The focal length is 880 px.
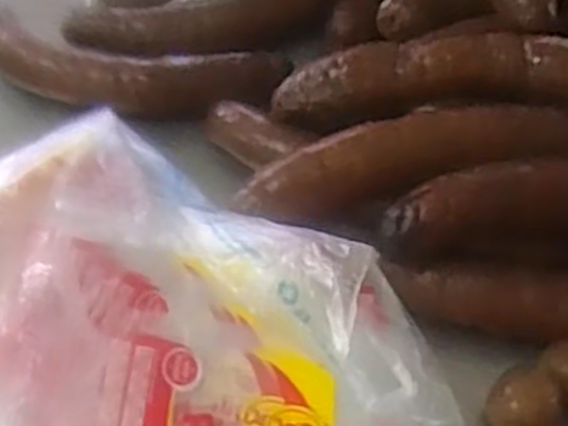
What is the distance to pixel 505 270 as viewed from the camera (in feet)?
1.60

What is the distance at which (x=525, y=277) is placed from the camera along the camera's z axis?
488mm

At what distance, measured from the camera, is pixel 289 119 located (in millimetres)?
551

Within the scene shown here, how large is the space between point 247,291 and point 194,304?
0.10 metres

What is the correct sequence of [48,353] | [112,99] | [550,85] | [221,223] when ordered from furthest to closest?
[112,99] > [550,85] > [221,223] > [48,353]

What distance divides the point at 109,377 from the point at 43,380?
55 millimetres

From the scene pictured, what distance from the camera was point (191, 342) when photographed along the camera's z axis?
48.4cm

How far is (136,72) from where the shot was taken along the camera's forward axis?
58.4 centimetres

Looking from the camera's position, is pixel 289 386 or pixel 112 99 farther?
pixel 112 99

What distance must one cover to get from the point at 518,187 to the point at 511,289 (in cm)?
5.6

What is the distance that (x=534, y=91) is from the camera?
1.657 ft

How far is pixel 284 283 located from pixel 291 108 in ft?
0.56

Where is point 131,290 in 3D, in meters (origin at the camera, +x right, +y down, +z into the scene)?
(-0.085, 0.043, 0.485)

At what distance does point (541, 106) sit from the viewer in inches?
19.69

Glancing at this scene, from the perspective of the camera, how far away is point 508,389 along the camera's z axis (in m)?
0.46

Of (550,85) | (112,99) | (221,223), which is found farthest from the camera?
(112,99)

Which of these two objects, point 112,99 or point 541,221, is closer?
point 541,221

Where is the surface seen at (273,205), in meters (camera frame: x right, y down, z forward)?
(-0.006, -0.004, 0.494)

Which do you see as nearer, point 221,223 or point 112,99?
point 221,223

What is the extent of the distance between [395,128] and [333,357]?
15.2cm

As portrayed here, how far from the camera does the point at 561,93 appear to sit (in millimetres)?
501

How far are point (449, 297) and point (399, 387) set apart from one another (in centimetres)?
9.0

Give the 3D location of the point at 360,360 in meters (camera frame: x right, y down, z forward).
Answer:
(0.036, 0.070, 0.427)
